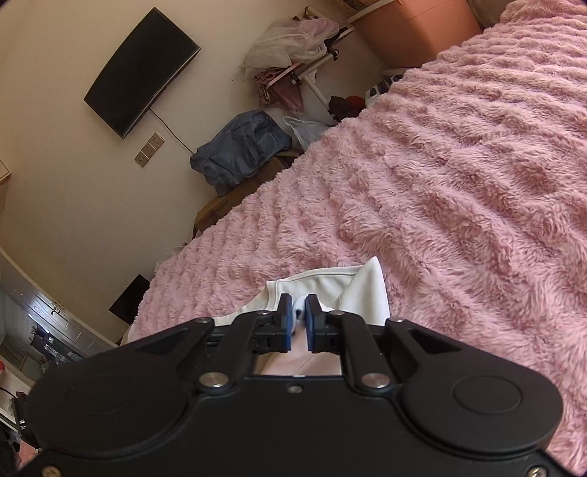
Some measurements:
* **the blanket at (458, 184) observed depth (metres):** 0.310
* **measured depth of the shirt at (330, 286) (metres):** 0.363
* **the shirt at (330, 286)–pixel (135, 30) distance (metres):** 1.703
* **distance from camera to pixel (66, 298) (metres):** 2.091
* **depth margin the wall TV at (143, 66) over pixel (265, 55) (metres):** 0.158
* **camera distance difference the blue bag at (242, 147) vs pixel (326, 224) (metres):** 0.935
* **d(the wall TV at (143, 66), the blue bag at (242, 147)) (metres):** 0.800
